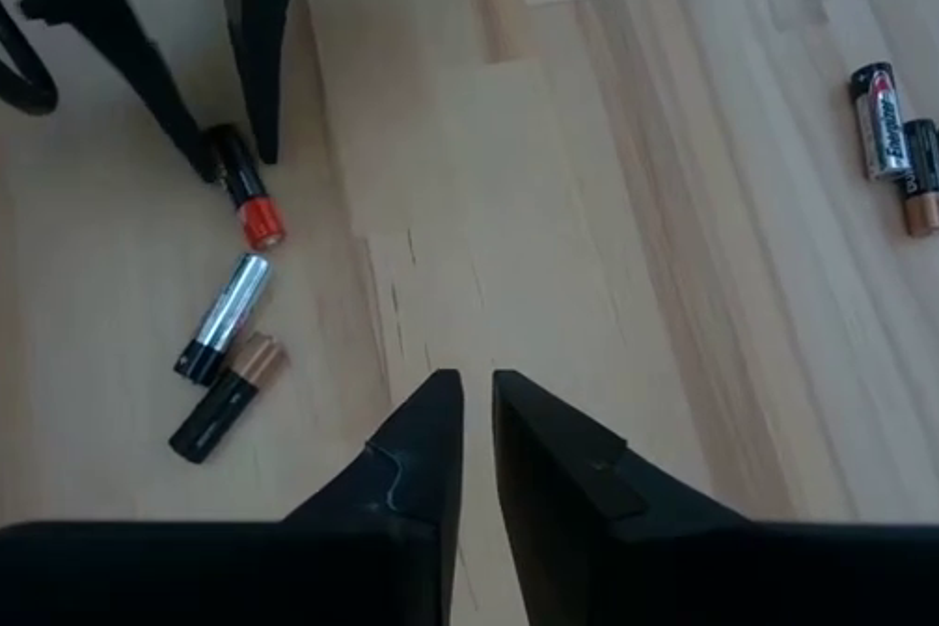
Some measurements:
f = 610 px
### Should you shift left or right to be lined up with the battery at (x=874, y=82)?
right

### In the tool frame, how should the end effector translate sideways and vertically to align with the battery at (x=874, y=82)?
right by 0.184m / up by 0.050m

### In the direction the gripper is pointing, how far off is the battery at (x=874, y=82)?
0.173m

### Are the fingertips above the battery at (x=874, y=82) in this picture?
no

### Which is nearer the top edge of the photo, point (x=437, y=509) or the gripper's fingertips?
the gripper's fingertips

